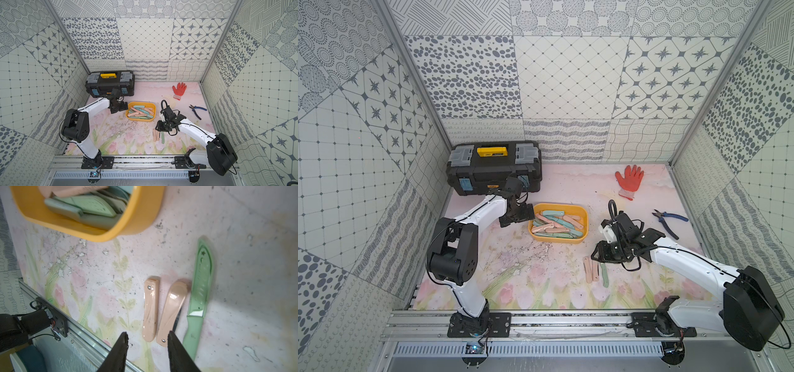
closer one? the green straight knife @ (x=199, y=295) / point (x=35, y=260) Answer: The green straight knife @ (x=199, y=295), by the look of it.
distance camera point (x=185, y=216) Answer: About 11.8 cm from the camera.
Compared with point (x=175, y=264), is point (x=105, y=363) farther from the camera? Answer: no
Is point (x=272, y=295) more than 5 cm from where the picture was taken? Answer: yes
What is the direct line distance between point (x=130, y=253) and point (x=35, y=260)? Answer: It comes to 39.8 cm.
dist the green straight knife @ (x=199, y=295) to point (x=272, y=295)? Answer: roughly 6.0 cm
